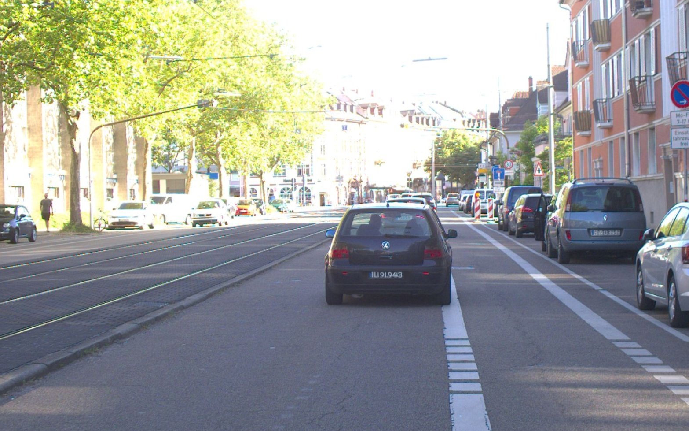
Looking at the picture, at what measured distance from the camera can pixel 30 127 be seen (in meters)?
78.2

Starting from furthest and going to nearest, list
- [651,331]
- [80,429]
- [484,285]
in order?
[484,285], [651,331], [80,429]

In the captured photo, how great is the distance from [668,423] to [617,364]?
3.44m

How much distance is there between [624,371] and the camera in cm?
1315

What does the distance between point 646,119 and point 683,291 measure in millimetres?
37331

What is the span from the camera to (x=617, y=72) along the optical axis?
61325 mm

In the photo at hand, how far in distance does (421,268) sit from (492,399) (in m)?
8.14

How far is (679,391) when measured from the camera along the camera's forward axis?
11762 mm

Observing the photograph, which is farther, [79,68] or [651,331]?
[79,68]

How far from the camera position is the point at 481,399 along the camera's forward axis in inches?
442

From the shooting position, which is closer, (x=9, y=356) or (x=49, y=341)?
(x=9, y=356)

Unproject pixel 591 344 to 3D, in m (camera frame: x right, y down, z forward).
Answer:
(2.51, 1.30, 15.38)

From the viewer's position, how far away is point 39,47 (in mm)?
54329

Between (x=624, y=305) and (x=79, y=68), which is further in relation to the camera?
(x=79, y=68)

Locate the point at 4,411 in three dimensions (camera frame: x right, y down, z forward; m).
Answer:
(-2.41, 1.38, 10.68)

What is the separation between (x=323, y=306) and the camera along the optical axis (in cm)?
2028

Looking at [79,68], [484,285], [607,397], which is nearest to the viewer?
[607,397]

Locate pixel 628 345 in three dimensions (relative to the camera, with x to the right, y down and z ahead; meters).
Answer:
(2.87, 1.30, 15.24)

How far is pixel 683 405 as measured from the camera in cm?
1101

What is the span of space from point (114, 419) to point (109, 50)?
1921 inches

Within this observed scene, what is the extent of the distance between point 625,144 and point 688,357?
157ft

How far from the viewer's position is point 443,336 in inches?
634

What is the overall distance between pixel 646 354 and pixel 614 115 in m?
49.9
